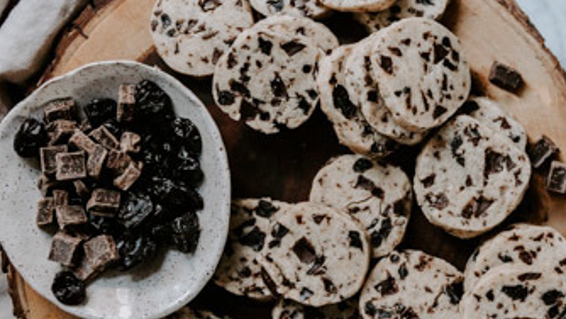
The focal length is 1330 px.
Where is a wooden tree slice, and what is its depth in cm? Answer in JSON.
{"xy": [295, 162], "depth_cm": 59.7}
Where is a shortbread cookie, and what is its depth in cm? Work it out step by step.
Location: (470, 177)
Edge pixels: (432, 223), (505, 136)
Size in the image = sqrt((505 - 432)^2 + (223 - 136)^2) = 114 px
Actual size: about 4.9 cm
Depth = focal length * actual size / size in the image = 1330 * 4.9 / 114 = 57.2 cm
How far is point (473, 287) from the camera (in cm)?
57.3
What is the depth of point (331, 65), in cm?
56.9
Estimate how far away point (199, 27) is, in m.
0.59
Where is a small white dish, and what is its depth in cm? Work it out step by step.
Location: (112, 285)
Edge pixels: (34, 92), (180, 306)
Size in the image = sqrt((180 - 34)^2 + (306 - 92)^2) = 259 px
Actual size: about 11.2 cm
Depth = focal length * actual size / size in the image = 1330 * 11.2 / 259 = 57.5 cm
